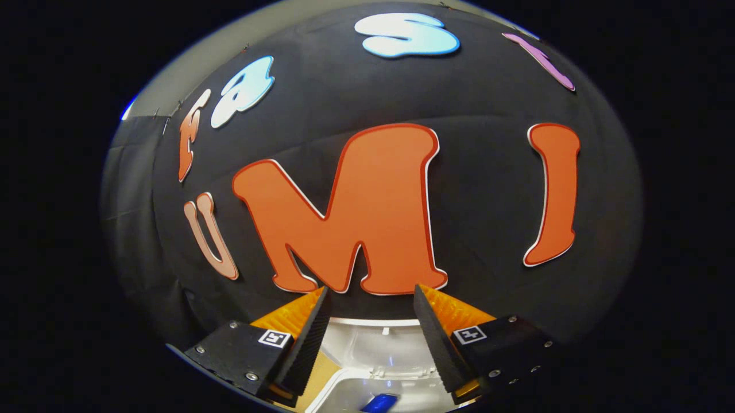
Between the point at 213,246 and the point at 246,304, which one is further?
the point at 246,304

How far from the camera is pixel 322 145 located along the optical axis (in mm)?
221

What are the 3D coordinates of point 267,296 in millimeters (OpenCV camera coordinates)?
(-240, 228, 345)

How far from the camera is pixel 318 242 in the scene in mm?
250

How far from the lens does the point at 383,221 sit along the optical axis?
0.222 meters

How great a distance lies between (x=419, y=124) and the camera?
0.192m

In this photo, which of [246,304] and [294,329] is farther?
[246,304]

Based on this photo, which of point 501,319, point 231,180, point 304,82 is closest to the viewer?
point 501,319

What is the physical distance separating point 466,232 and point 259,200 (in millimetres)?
306

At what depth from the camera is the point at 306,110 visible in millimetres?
215

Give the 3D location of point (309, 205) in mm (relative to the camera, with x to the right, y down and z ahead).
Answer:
(-80, -10, 237)

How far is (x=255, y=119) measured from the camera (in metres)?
0.234

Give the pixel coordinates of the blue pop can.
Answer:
(380, 403)

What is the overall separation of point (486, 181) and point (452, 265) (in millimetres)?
136

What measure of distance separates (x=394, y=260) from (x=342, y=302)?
144 mm

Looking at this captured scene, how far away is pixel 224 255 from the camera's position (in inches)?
13.45

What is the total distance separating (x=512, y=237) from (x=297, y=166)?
32.1 centimetres

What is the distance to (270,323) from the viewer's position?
0.080m
